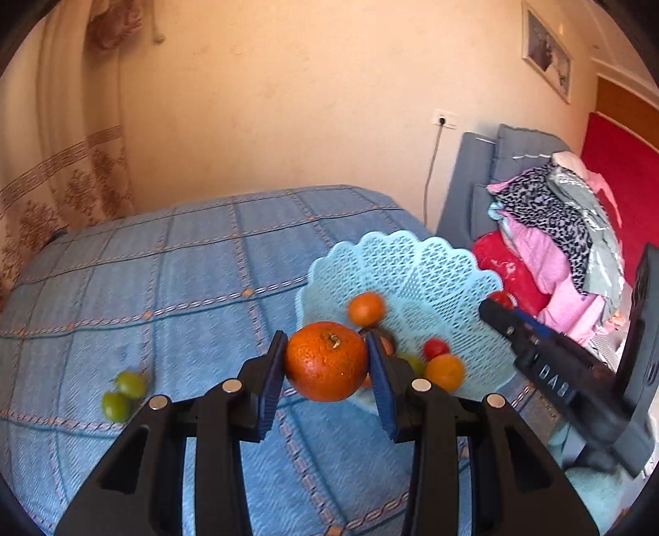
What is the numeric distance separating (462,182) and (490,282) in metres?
1.34

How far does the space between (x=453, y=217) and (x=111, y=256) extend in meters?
1.64

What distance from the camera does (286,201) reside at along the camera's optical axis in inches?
18.63

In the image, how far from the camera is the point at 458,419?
6.0 centimetres

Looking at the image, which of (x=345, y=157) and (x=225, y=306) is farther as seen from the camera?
(x=345, y=157)

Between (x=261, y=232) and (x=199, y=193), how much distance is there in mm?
792

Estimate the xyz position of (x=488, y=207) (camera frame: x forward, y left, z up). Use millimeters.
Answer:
(1209, -897, 342)

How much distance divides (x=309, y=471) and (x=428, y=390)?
14.7cm

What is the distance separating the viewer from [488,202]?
1197 mm

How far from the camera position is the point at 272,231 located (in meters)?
0.39

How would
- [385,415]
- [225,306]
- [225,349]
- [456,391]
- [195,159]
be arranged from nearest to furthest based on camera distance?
1. [385,415]
2. [456,391]
3. [225,349]
4. [225,306]
5. [195,159]

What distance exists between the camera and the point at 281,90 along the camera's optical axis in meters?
0.83

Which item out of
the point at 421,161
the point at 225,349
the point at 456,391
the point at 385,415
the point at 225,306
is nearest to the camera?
the point at 385,415

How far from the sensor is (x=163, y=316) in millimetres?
239

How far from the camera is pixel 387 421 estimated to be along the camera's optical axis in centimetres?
6.8

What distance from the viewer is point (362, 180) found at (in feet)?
3.99

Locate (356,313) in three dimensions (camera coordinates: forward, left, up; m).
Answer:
(0.240, -0.026, -0.044)

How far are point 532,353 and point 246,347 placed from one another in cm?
23.2

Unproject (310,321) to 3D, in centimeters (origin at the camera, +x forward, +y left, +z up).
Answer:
(21.6, 1.6, -4.6)

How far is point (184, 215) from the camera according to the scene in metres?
0.41

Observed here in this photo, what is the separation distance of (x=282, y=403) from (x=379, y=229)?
0.985 feet

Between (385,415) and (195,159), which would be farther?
(195,159)

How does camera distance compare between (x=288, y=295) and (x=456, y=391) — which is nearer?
(x=456, y=391)
